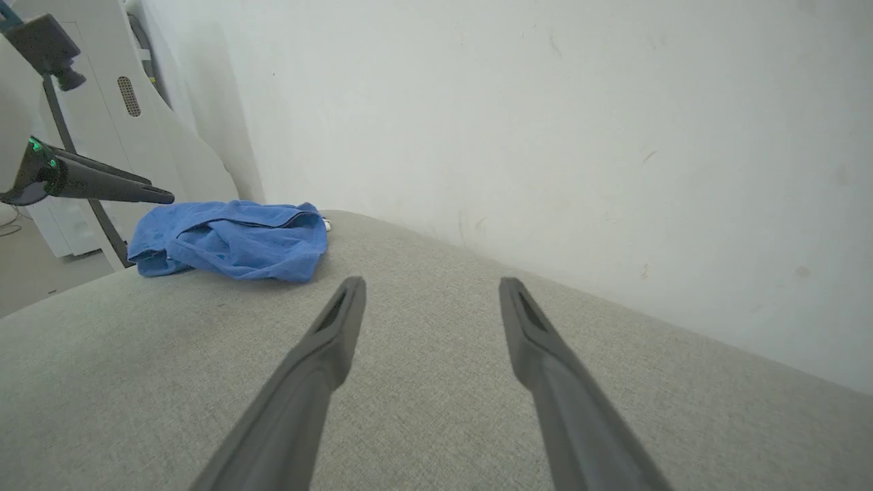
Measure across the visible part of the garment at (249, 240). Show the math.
Real size ≈ 20.7 cm
Edges: (133, 236), (326, 243)
Size in the image = √((326 − 133)² + (243 − 236)²) = 193 px
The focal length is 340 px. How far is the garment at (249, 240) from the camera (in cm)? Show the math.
Depth = focal length × real size ÷ size in the image = 340 × 20.7 ÷ 193 = 36.5 cm
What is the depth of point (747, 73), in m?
0.268
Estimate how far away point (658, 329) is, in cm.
29.1
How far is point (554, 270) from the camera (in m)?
0.463
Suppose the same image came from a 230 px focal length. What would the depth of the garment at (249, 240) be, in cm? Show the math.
Depth = focal length × real size ÷ size in the image = 230 × 20.7 ÷ 193 = 24.7 cm
